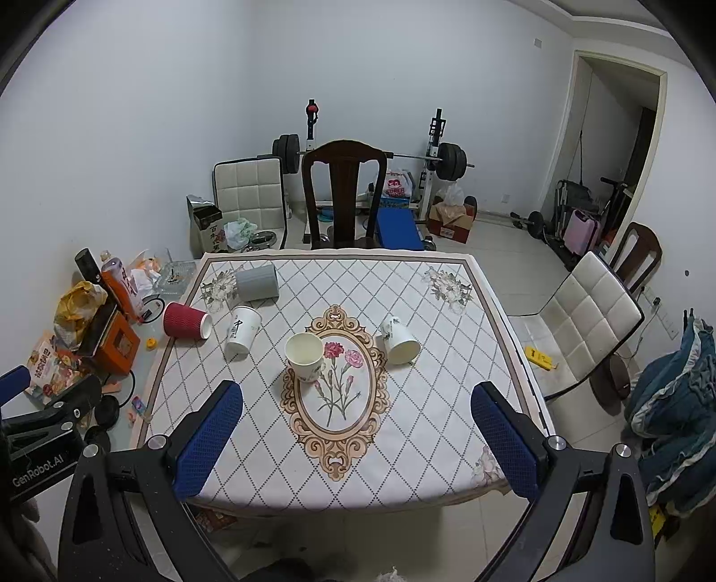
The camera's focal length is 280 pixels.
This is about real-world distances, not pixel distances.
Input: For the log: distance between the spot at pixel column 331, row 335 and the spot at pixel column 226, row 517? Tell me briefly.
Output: Roughly 23.5 in.
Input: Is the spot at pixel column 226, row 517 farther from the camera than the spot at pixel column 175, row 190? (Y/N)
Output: N
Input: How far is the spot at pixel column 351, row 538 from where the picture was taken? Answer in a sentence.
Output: It's about 30.6 in away.
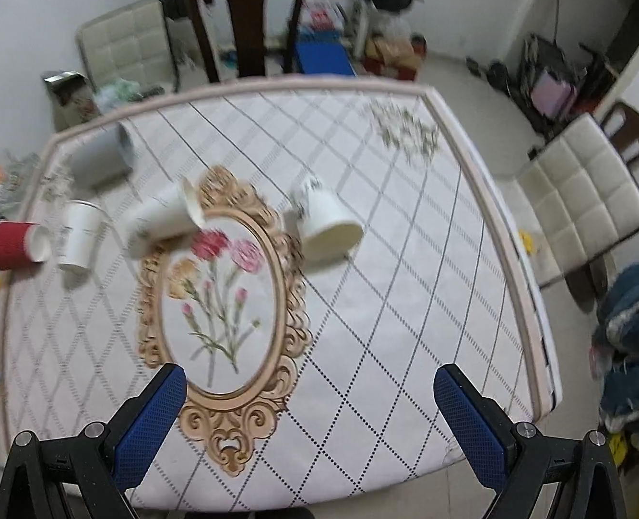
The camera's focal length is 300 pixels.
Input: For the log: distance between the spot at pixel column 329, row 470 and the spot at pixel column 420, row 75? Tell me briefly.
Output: Roughly 96.3 in.
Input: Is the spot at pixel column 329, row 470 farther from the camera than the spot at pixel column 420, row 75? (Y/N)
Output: N
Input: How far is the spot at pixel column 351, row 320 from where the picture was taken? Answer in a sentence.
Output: It's about 13.2 in away.
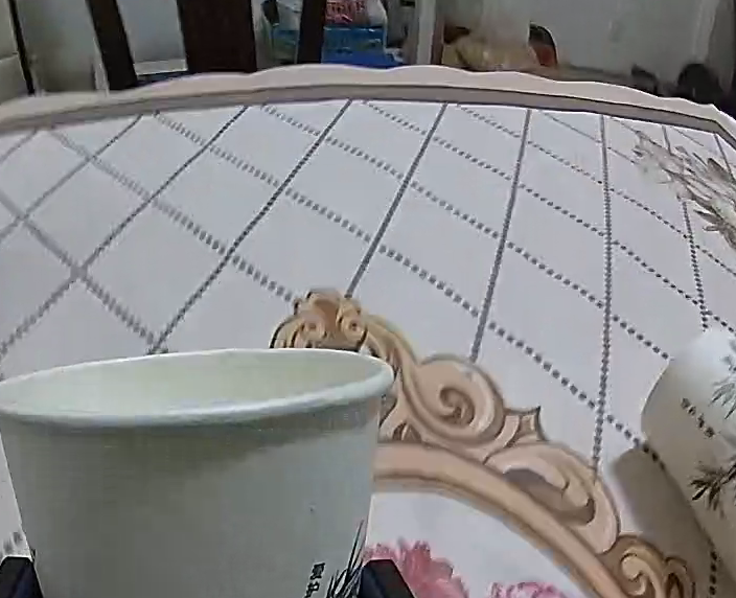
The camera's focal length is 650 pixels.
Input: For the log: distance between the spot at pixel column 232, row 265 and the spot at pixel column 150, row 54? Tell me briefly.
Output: Roughly 77.7 in.
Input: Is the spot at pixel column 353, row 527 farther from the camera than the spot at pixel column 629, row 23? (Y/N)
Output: N
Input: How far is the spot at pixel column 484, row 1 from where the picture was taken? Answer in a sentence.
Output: It's about 71.2 in away.
